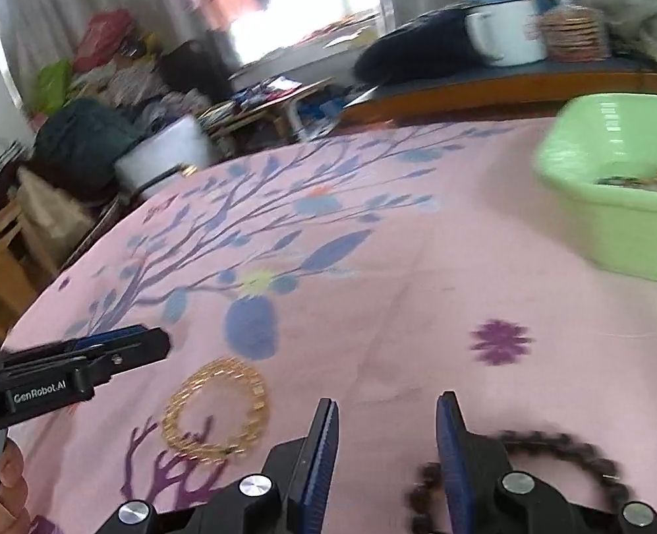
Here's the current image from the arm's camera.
Query: Depth estimate for the spot at pixel (x=58, y=490), please.
A. 9.4cm
B. 18.8cm
Result: B. 18.8cm
Query: Let me check the distance from the spot at pixel (x=305, y=106) to the spot at pixel (x=516, y=301).
A. 202.6cm
B. 108.2cm
Result: A. 202.6cm
Query: How much greater is the camera distance to the spot at pixel (x=329, y=63) than to the spot at pixel (x=285, y=169)?
A. 69.0cm
B. 204.7cm
C. 142.5cm
D. 99.2cm
Result: C. 142.5cm
